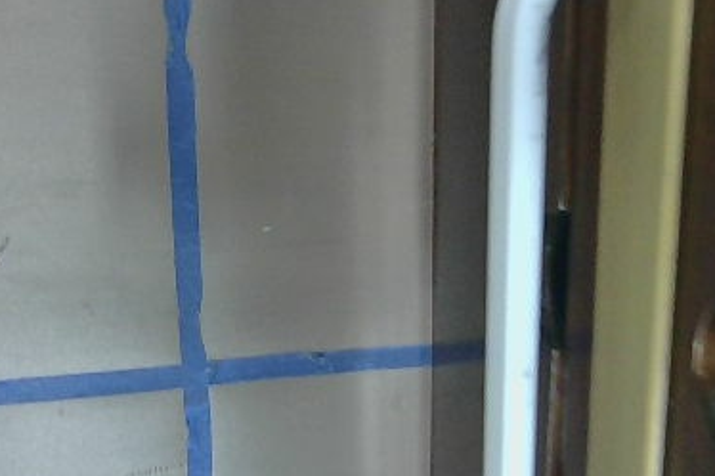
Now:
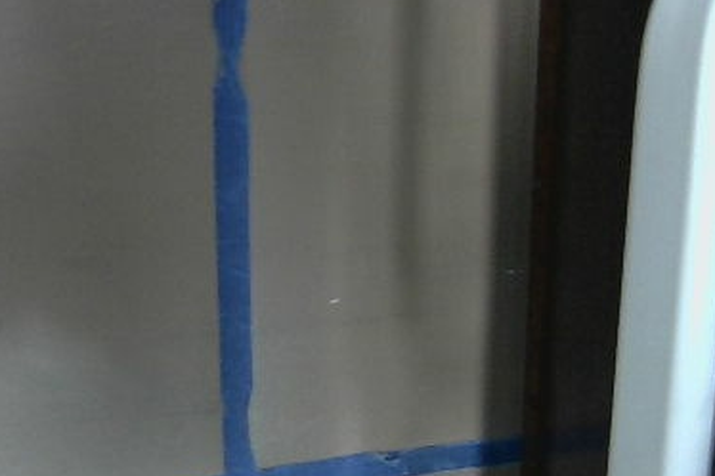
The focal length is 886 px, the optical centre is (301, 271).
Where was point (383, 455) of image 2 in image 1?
[311, 355]
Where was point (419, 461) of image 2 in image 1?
[342, 361]
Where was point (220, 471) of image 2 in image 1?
[178, 361]
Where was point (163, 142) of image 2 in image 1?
[127, 103]
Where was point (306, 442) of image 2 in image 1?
[248, 341]
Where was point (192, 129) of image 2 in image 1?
[149, 92]
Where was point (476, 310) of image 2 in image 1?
[388, 240]
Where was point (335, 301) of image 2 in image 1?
[268, 229]
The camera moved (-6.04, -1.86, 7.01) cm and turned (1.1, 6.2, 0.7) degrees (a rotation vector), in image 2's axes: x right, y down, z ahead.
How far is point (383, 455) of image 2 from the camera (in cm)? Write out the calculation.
Match in image 1: (311, 355)
Lens distortion: small
Without the rotation = (311, 355) rotated by (-1.1, -6.2, -0.7) degrees = (216, 373)
Shift in x = 216 - 383 = -167 px
Pixels from centre = 216 - 301 = -85 px
Depth = (focal length * move right - pixels from centre * move ahead) / shift = (886 * (-6.04) - (-85) * 7.01) / (-167) = (-5351.44 - (-595.85)) / (-167) = -4755.59 / (-167) = 28.5 cm
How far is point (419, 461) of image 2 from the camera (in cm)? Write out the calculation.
Match in image 1: (342, 361)
Lens distortion: small
Without the rotation = (342, 361) rotated by (-1.1, -6.2, -0.7) degrees = (247, 378)
Shift in x = 247 - 419 = -172 px
Pixels from centre = 247 - 301 = -54 px
Depth = (focal length * move right - pixels from centre * move ahead) / shift = (886 * (-6.04) - (-54) * 7.01) / (-172) = (-5351.44 - (-378.54)) / (-172) = -4972.9 / (-172) = 28.9 cm
